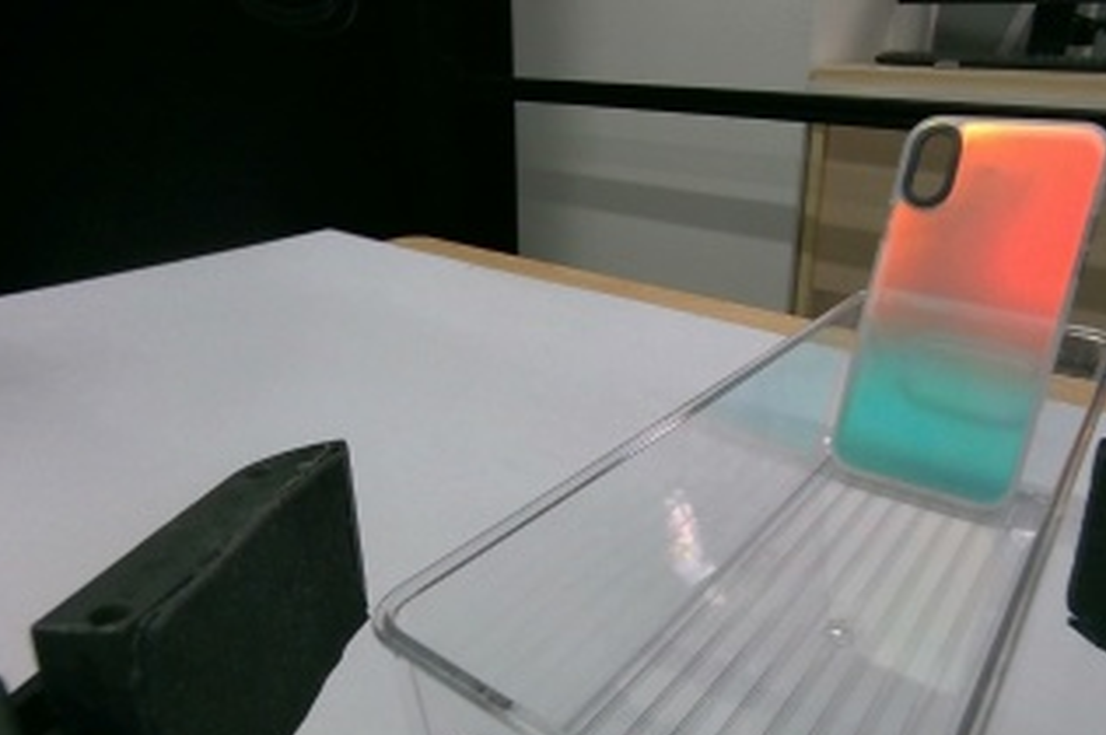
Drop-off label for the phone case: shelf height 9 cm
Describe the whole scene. A clear plastic tray with a ribbed bottom sits on a white-covered table, with an orange and teal phone case standing upright at its far end. Black gripper jaws show at the left and right of the view. Behind the table are a dark area, a pale wall and part of a wooden desk.
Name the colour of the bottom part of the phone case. The bottom part of the phone case is teal.
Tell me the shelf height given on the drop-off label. 9 cm
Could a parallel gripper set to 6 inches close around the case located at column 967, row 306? yes
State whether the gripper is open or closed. Open, jaws wide apart
